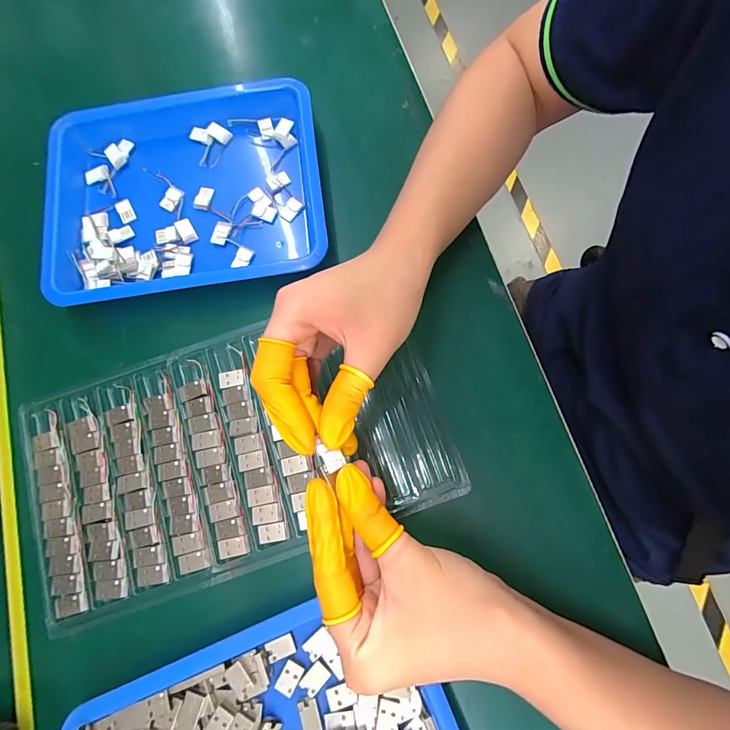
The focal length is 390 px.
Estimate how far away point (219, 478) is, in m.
0.274
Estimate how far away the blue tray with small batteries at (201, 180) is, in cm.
31.0
